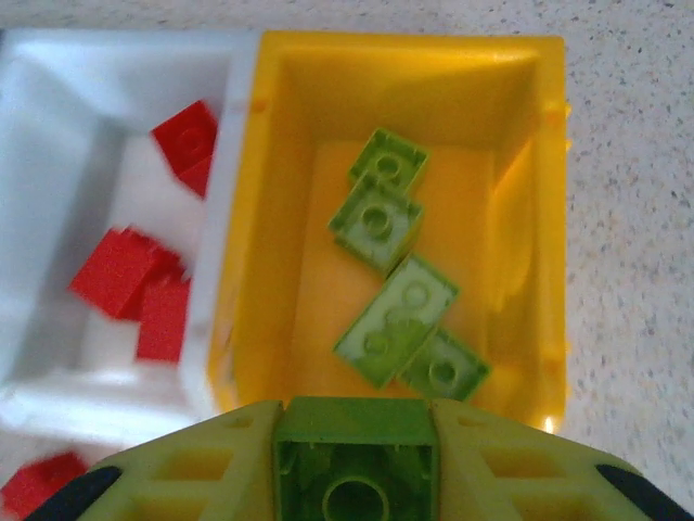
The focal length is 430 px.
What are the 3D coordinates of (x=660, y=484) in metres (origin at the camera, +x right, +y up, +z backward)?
(0.144, -0.102, -0.194)

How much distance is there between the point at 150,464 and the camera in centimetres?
6.4

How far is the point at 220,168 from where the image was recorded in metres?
0.164

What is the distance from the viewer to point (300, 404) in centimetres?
8.9

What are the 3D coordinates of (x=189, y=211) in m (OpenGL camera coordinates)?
(-0.092, 0.031, -0.246)

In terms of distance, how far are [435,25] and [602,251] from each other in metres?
0.162

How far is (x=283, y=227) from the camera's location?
19.3cm

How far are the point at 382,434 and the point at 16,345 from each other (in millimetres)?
202

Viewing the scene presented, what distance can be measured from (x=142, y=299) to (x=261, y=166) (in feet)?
0.336

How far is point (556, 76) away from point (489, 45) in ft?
0.091

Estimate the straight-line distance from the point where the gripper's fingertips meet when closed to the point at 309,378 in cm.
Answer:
12.9

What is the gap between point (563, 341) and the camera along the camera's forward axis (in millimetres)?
139

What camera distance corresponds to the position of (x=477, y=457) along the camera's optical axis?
0.065m

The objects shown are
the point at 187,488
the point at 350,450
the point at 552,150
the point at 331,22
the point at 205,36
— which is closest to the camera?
the point at 187,488

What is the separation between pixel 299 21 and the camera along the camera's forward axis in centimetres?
26.5

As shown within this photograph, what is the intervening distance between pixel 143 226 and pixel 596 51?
279 millimetres

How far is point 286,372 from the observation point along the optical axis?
0.703ft

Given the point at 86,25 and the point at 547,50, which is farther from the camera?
the point at 86,25

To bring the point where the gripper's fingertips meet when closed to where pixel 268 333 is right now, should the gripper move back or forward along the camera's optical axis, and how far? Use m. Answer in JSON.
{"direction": "forward", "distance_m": 0.090}

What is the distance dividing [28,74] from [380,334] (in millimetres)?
202

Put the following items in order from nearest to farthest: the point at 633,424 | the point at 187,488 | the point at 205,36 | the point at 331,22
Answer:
the point at 187,488, the point at 205,36, the point at 633,424, the point at 331,22

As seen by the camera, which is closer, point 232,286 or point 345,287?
point 232,286

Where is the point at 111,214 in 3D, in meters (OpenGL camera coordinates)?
(-0.141, 0.030, -0.250)

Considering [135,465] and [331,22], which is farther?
[331,22]

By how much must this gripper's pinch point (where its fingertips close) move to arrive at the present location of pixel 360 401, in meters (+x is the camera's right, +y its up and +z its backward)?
(0.001, 0.006, 0.002)

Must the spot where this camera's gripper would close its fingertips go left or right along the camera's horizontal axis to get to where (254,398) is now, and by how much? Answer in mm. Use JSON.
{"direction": "left", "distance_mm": 39}

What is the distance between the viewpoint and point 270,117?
0.544 feet
